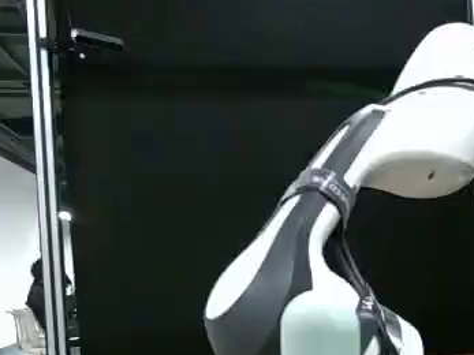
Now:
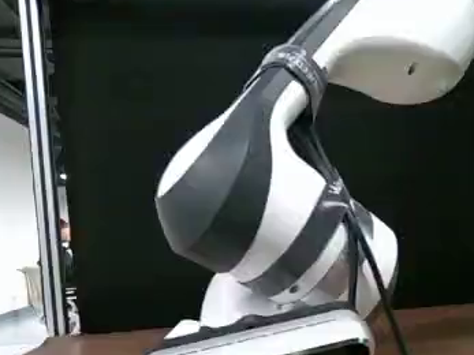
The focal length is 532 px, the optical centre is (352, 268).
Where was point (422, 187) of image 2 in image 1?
[425, 239]
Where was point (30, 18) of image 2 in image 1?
[41, 81]
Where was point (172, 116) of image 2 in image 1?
[179, 174]
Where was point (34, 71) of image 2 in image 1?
[44, 134]
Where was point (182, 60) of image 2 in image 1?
[189, 119]
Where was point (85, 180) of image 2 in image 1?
[91, 237]
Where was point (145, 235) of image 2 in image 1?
[151, 292]
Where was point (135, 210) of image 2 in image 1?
[142, 267]
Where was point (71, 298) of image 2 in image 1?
out of view
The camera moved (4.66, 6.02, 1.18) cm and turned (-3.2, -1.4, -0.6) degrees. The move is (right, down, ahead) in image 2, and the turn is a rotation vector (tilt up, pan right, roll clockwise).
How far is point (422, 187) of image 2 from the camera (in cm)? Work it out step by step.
Match in image 1: (425, 239)
Lens distortion: small
Corrected for the turn = (425, 239) rotated by (3.2, 1.4, 0.6) degrees = (439, 210)
Parallax in y = 210 − 187 = 23 px
Pixels from centre = 210 − 268 = -58 px
Depth = (focal length × move down − pixels from centre × move ahead) ÷ parallax = (532 × 6.02 − (-58) × 1.18) ÷ 23 = (3202.64 − (-68.44)) ÷ 23 = 3271.08 ÷ 23 = 142.2 cm
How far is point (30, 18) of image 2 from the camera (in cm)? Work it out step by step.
Match in image 1: (41, 81)
Lens distortion: small
Corrected for the turn = (41, 81) rotated by (3.2, 1.4, 0.6) degrees = (54, 47)
Parallax in y = 47 − 18 = 29 px
Pixels from centre = 47 − 268 = -221 px
Depth = (focal length × move down − pixels from centre × move ahead) ÷ parallax = (532 × 6.02 − (-221) × 1.18) ÷ 29 = (3202.64 − (-260.78)) ÷ 29 = 3463.42 ÷ 29 = 119.4 cm
